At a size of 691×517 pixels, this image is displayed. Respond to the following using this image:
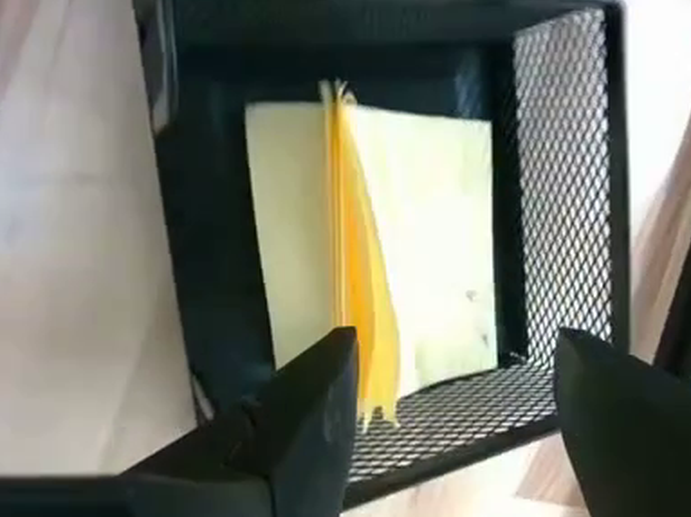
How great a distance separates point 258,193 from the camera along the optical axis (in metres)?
0.146

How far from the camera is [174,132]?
0.146 m

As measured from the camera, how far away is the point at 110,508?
1.38 inches

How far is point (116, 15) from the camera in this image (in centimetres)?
14.2

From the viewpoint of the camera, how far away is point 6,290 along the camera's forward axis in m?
0.141

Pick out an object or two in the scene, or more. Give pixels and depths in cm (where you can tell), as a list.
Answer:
- yellow sticky-note block (388,242)
- organizer (560,173): 15.8 cm

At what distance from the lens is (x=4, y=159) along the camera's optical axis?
13.8 centimetres

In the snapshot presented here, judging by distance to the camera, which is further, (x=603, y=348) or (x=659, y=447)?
(x=603, y=348)

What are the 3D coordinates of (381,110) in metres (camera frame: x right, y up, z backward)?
(0.010, 0.041, -0.162)

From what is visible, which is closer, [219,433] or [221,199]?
[219,433]

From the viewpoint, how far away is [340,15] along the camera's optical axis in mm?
134

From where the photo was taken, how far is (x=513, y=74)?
16.9cm

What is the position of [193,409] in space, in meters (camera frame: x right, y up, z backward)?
(-0.039, -0.040, -0.160)

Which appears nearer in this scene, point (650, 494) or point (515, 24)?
point (650, 494)

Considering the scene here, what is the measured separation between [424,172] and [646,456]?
0.109 metres

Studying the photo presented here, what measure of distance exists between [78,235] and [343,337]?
0.079m

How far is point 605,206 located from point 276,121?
0.085m
